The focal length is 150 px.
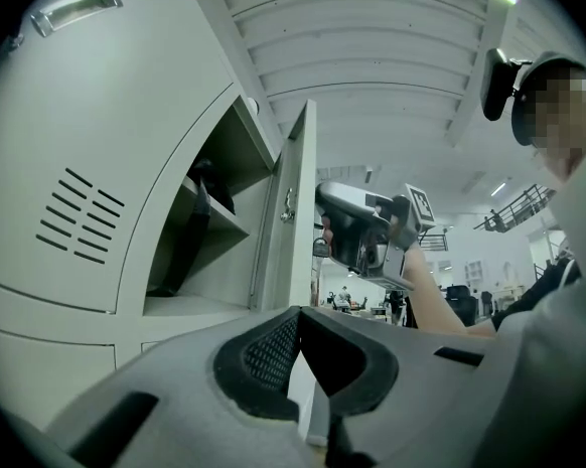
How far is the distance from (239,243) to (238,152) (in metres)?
0.267

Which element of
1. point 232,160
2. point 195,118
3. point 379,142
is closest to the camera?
point 195,118

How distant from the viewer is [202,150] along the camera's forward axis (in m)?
0.378

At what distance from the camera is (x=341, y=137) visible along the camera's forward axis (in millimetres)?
1314

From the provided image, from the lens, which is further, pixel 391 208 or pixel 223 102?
pixel 223 102

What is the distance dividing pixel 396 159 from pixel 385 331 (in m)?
1.837

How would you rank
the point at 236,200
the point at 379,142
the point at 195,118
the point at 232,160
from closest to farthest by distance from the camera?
the point at 195,118
the point at 232,160
the point at 236,200
the point at 379,142

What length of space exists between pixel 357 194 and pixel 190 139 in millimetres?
236

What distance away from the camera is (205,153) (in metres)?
0.392

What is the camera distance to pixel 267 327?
0.078 metres

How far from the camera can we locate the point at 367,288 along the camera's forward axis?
523.3 cm

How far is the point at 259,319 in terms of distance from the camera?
0.293ft

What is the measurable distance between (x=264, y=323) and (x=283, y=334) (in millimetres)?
14

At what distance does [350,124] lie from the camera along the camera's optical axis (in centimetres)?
119.6

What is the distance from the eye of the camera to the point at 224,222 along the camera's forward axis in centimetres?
35.6

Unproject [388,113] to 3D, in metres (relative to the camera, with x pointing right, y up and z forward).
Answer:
(0.858, 1.105, 1.017)

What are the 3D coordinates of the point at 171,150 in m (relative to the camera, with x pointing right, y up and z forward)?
(-0.149, 0.101, 0.143)

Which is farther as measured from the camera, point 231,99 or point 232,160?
point 232,160

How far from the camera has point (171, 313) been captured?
0.154 meters

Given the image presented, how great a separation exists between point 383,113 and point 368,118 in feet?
0.492

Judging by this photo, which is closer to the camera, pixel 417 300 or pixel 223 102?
pixel 417 300

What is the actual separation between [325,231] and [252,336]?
163mm

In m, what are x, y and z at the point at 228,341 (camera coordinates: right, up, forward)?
(-0.032, -0.053, 0.063)
